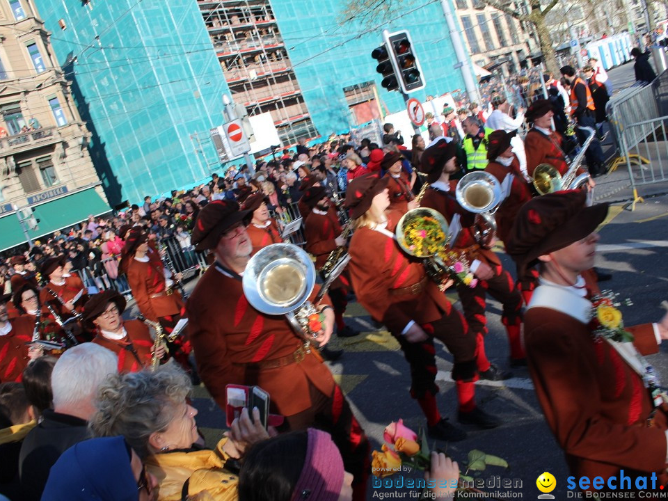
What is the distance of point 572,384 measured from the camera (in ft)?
6.81

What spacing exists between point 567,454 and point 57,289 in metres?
8.42

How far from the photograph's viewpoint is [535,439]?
155 inches

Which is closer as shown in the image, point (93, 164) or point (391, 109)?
point (93, 164)

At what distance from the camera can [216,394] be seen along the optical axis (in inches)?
129

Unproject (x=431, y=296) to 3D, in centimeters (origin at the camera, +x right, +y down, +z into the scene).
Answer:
(75, 35, 426)

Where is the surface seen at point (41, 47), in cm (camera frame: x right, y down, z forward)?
(-2068, -1433, 3853)

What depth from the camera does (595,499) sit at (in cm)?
223

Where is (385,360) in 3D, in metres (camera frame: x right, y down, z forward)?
(0.58, 1.24, 6.23)

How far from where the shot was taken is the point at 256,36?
44469mm

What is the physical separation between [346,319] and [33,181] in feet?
119

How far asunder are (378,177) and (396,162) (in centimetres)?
265

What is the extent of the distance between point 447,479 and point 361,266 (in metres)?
2.35

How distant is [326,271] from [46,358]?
3450 mm

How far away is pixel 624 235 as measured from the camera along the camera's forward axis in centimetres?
725

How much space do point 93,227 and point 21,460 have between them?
20713 mm

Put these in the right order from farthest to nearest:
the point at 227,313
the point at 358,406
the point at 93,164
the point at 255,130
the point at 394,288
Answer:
the point at 93,164, the point at 255,130, the point at 358,406, the point at 394,288, the point at 227,313

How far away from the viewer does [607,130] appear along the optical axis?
14596 mm

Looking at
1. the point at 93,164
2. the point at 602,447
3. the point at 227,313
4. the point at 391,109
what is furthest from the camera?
the point at 391,109

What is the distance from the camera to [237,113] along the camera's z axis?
13.0 metres

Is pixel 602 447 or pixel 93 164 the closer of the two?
pixel 602 447

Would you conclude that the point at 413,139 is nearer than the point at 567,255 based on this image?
No

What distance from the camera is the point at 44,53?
3875cm
